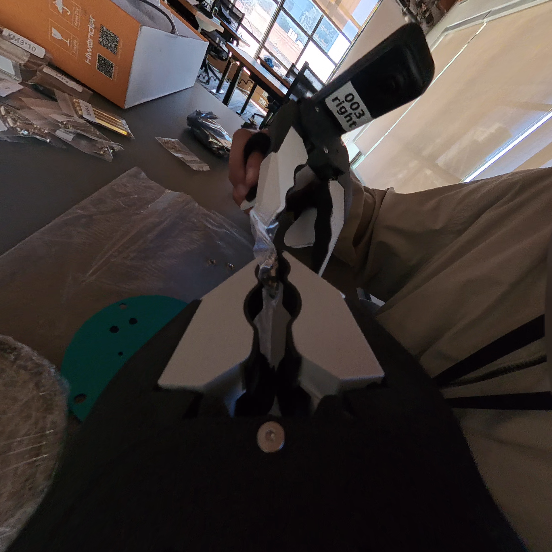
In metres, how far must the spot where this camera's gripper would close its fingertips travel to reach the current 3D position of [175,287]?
0.084

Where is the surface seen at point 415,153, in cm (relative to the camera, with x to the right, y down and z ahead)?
(183.4, -161.1, 304.3)

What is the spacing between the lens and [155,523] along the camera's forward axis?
39 millimetres

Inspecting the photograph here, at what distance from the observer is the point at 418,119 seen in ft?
10.885

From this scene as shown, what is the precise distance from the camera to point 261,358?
0.184 m

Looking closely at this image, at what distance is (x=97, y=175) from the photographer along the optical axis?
0.198 meters

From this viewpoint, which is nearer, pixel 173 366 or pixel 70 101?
pixel 173 366

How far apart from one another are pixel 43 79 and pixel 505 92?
11.829 feet

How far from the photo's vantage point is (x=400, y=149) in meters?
3.369

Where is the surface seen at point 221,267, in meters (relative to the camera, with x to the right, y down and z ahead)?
(-0.052, -0.008, 0.220)

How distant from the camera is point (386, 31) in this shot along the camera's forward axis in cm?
431.0

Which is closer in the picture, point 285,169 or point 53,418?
point 53,418

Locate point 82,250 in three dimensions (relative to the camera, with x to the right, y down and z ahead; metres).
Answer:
(-0.127, -0.016, 0.152)

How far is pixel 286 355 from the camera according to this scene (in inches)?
3.30

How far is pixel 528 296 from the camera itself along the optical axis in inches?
9.37

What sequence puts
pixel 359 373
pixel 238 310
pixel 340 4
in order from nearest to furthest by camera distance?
pixel 359 373
pixel 238 310
pixel 340 4

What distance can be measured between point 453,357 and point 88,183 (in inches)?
15.71

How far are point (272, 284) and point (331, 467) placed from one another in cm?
8.6

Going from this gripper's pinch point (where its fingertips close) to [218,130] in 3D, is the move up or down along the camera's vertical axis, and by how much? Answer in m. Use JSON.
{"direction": "up", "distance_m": 0.217}

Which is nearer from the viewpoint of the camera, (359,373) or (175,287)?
(359,373)

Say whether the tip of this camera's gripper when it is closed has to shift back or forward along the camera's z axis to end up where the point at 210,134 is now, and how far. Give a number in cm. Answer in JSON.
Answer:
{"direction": "forward", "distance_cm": 19.8}

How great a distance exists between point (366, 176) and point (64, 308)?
4399 mm

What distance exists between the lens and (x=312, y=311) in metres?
0.089

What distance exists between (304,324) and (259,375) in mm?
109

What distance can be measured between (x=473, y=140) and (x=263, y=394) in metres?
3.322

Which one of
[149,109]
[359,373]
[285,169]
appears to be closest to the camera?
[359,373]

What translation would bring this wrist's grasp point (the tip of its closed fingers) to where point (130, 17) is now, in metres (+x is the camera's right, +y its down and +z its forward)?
(-0.144, -0.242, 0.077)
